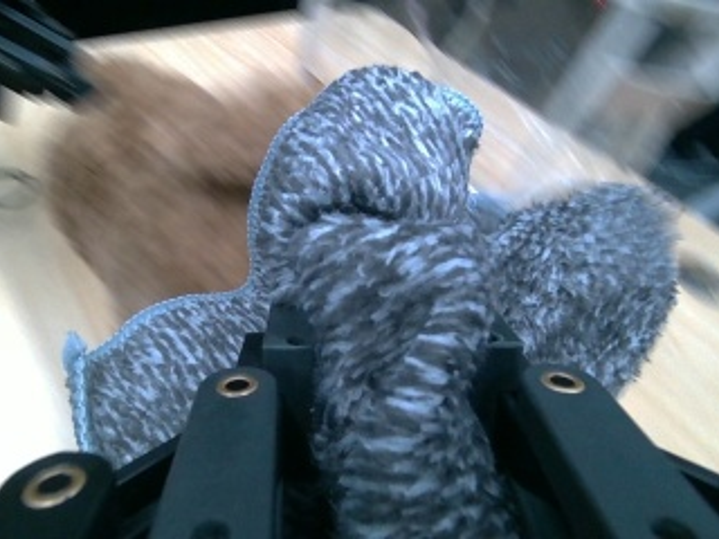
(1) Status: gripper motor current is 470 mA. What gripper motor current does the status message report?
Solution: The reported gripper motor current is 470 mA.
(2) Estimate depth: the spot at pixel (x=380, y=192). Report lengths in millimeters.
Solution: 96 mm
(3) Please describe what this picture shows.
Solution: A black gripper holds a fuzzy grey fabric item with light blue edging above a pale wooden surface, with a blurred brown furry object behind it.
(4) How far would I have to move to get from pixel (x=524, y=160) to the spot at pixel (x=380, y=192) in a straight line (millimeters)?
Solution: 442 mm
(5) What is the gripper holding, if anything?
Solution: A fuzzy grey fabric item
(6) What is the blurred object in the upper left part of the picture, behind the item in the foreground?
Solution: A brown, furry-looking object
